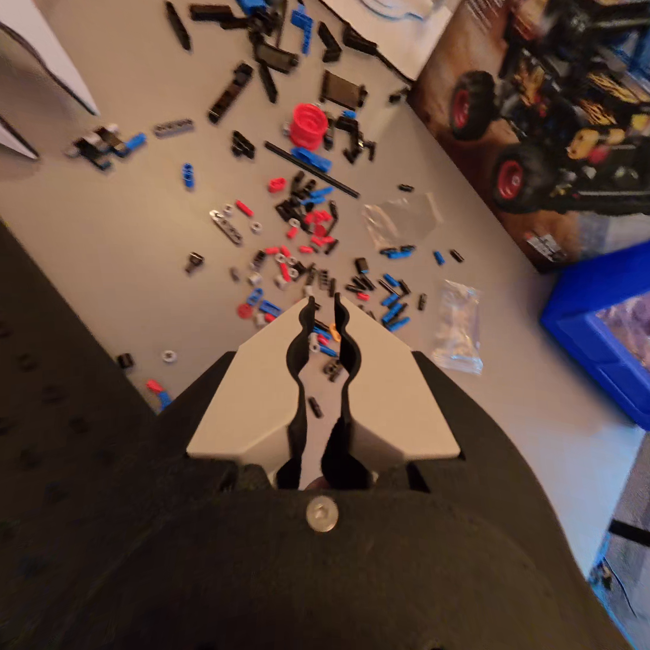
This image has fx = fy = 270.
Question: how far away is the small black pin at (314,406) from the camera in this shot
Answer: 20.4 cm

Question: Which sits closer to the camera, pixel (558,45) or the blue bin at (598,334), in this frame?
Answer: pixel (558,45)

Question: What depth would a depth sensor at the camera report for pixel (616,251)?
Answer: 27.9 cm

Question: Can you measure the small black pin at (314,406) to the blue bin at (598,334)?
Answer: 27.1 cm

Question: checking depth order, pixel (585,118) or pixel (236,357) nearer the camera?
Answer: pixel (236,357)

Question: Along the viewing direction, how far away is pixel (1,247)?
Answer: 15.5 cm

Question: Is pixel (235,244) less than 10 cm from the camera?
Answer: no

